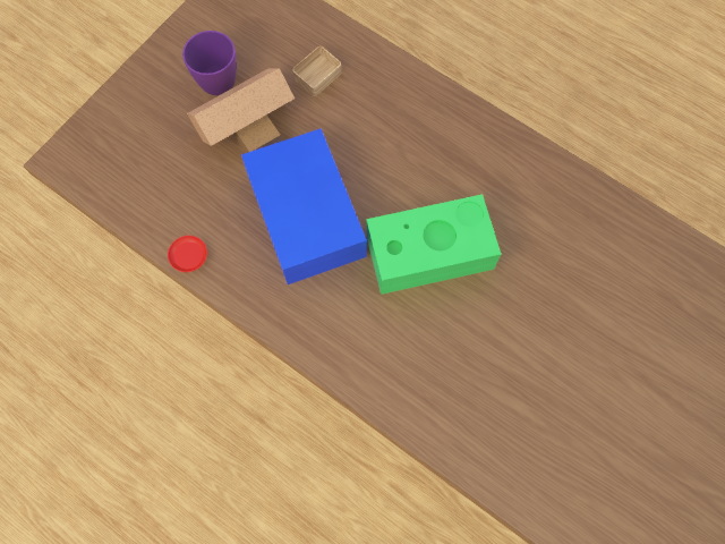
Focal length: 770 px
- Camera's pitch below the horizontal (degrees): 71
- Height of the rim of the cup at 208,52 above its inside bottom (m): 0.071
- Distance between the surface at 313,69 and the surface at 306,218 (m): 0.292
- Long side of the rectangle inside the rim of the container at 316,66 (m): 0.061
